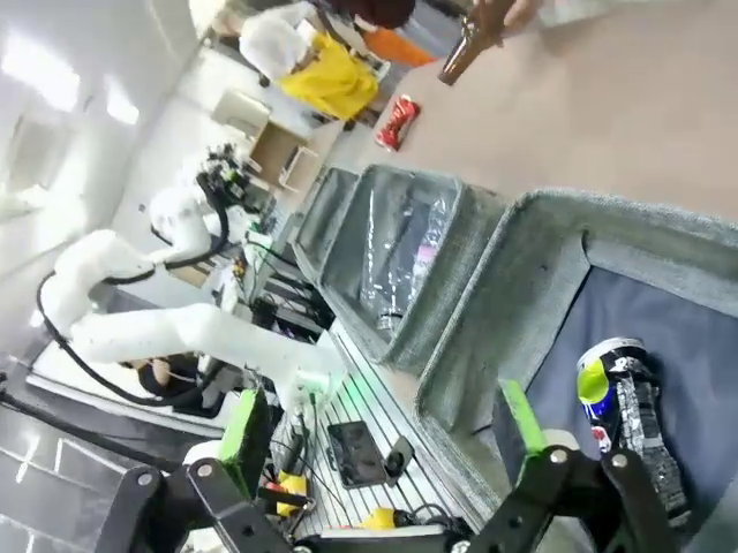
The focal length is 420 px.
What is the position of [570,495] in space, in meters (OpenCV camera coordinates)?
(0.050, 0.053, 0.087)

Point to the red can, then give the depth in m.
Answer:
(398, 121), 0.845 m

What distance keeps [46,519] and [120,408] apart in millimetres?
1225

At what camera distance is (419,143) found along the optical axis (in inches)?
30.86

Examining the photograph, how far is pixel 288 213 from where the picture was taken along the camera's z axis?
241.9 centimetres

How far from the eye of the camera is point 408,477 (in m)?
0.636

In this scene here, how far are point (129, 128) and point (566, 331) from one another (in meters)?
4.733

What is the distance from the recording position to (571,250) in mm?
345

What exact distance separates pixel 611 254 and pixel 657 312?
0.231 feet

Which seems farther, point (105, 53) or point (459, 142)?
point (105, 53)

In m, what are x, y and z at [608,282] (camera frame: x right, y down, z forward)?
(0.198, -0.002, 0.310)

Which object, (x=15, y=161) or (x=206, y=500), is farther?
(x=15, y=161)

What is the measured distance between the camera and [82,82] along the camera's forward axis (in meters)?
2.624

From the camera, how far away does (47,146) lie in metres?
2.620

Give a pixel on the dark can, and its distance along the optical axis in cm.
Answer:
(629, 421), 20.7 cm

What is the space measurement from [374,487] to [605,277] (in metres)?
0.565

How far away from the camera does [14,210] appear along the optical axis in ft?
8.131

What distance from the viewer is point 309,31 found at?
91.77 inches

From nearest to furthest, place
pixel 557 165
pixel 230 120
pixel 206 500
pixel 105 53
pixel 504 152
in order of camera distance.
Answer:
pixel 206 500 → pixel 557 165 → pixel 504 152 → pixel 105 53 → pixel 230 120
